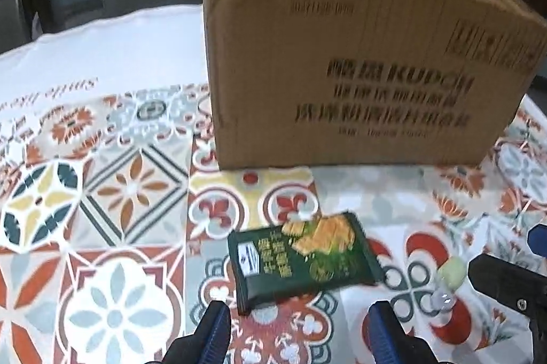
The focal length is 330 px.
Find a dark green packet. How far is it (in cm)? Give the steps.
Location: (303, 260)
Edges: (293, 221), (311, 293)
Span in the image = √((311 - 293)² + (293 - 221)²) = 74 px
Actual span ≈ 4.6 cm
Depth = focal length · actual span / span in the image = 330 · 4.6 / 74 = 20.5 cm
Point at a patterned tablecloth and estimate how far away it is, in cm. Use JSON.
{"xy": [36, 236], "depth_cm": 19.0}
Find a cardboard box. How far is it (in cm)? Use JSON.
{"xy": [357, 76], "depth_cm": 17.7}
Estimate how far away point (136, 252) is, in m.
0.193
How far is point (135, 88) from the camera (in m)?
0.297
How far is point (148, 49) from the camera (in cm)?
35.2
